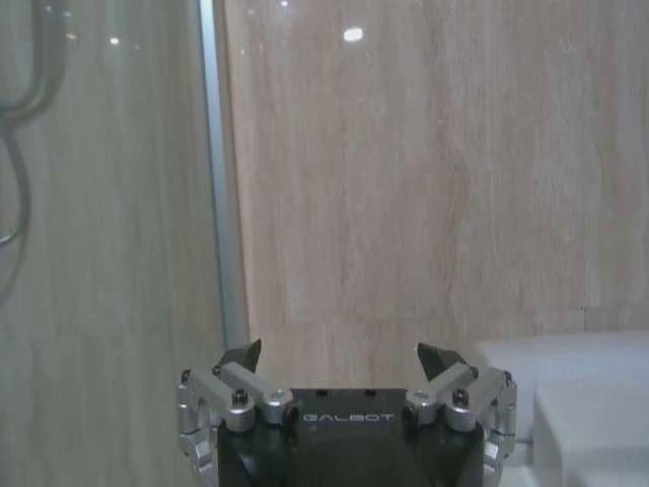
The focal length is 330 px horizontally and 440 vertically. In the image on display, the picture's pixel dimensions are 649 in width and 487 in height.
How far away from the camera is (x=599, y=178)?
46.9 centimetres

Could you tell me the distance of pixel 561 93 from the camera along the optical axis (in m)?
0.480

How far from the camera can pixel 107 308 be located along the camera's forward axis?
24.26 inches

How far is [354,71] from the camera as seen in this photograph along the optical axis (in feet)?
1.737

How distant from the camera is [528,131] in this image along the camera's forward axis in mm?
487

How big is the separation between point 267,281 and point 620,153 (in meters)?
0.547

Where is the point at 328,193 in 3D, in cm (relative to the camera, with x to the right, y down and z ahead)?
(0.2, -7.2, 53.1)

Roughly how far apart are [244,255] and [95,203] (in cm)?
31.7

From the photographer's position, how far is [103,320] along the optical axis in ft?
2.031

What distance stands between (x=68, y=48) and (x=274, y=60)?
0.406 m

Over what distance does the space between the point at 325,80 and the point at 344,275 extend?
0.794 feet

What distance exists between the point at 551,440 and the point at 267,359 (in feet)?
1.280

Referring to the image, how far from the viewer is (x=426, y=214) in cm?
50.8

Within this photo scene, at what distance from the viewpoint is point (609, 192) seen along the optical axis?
18.35 inches

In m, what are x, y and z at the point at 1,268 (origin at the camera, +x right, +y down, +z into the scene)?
(-0.627, 0.021, 0.631)

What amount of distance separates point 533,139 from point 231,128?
1.564 ft

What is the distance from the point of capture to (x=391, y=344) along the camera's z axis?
51.1 centimetres

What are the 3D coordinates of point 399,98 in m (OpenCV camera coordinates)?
(0.116, -0.184, 0.519)
